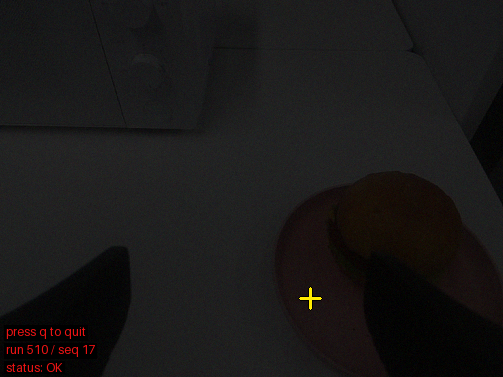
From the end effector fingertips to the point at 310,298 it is 26 cm.
